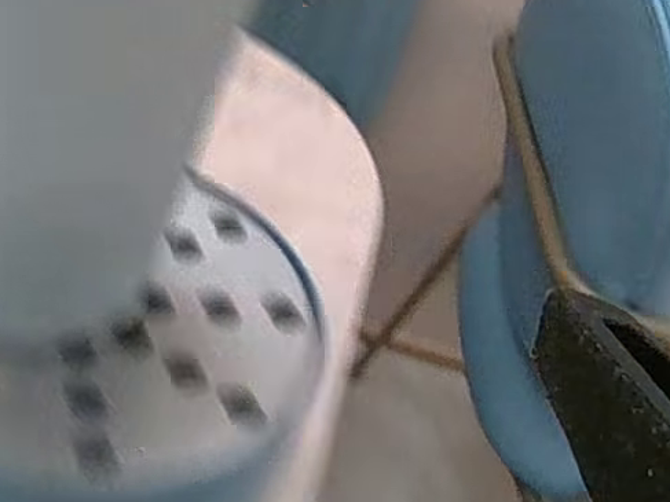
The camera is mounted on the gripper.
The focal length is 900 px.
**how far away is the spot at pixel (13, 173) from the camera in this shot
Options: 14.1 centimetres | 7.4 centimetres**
14.1 centimetres

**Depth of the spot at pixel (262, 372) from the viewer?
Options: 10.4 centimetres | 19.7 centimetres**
19.7 centimetres

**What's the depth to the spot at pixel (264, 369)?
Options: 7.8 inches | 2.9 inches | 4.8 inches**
7.8 inches

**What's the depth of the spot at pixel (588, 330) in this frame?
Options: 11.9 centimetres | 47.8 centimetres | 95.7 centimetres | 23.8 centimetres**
11.9 centimetres

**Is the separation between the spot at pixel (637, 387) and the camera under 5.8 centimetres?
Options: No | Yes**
No

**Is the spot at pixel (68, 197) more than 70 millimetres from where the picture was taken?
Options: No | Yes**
Yes

